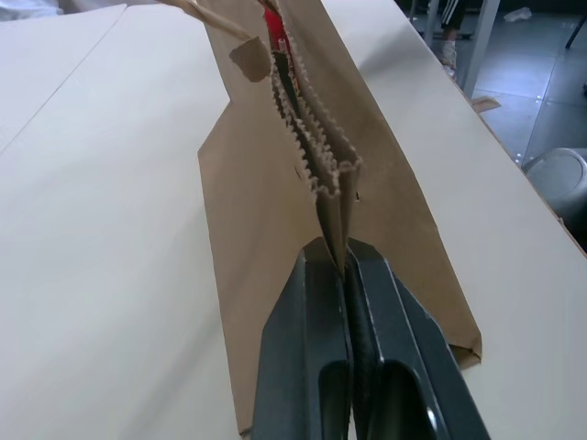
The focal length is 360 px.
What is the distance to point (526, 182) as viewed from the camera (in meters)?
0.25

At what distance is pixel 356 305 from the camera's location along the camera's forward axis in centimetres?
6.7

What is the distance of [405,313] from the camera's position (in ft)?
0.21

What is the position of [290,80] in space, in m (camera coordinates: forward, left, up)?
(0.093, 0.000, 0.037)

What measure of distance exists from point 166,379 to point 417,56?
1.294 feet

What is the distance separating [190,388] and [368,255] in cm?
13.7

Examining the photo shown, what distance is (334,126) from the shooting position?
0.258ft

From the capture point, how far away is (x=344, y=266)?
75 millimetres

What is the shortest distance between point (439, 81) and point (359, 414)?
365mm

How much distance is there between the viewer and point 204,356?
182 millimetres

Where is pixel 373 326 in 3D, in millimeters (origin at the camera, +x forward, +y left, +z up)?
(62, -14, -18)

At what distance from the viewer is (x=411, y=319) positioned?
0.06 metres

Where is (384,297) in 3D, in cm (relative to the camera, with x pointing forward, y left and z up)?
(6.7, -1.8, -1.4)

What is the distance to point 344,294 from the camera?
7.1cm

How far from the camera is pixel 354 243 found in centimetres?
7.9
